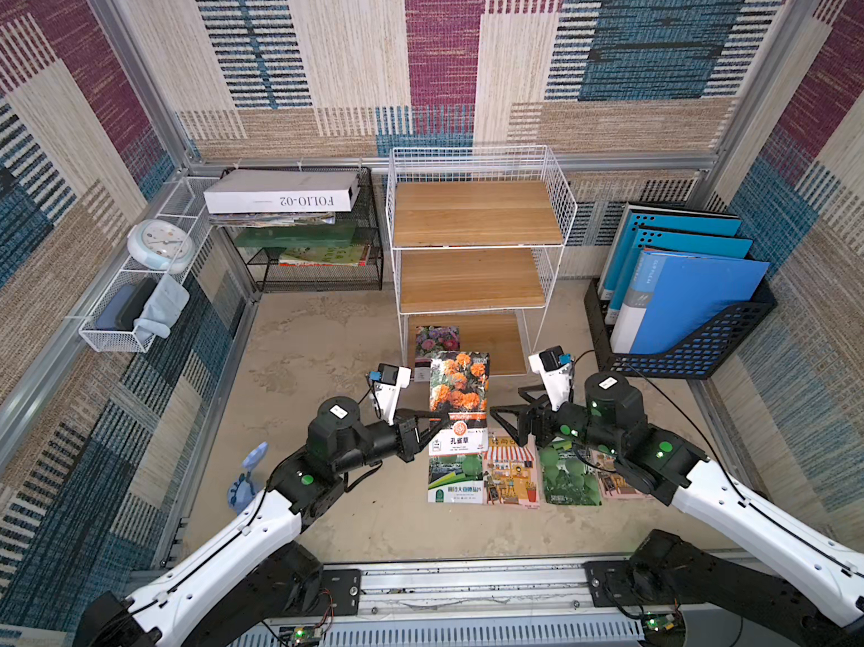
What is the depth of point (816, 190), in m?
0.74
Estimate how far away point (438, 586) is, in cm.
77.2
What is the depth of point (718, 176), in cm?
97.5
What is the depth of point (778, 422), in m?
0.84
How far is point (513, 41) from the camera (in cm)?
78.1
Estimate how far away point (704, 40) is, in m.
0.79
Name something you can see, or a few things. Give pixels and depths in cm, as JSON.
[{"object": "white folio box", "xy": [231, 190], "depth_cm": 84.1}, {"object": "red green book", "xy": [344, 255], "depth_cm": 102.8}, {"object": "green book in tray", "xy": [340, 235], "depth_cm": 103.3}, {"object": "black file holder", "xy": [699, 352], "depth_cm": 94.0}, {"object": "white round clock", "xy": [161, 245], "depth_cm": 76.5}, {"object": "dark blue case", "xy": [126, 304], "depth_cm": 66.2}]
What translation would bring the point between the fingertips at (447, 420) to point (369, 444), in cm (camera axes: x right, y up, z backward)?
-11.8, -1.7, 8.1
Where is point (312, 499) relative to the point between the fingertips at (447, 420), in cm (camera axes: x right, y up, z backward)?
-17.8, -6.6, 16.1
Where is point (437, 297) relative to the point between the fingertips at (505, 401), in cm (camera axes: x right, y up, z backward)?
-11.7, 19.0, -13.5
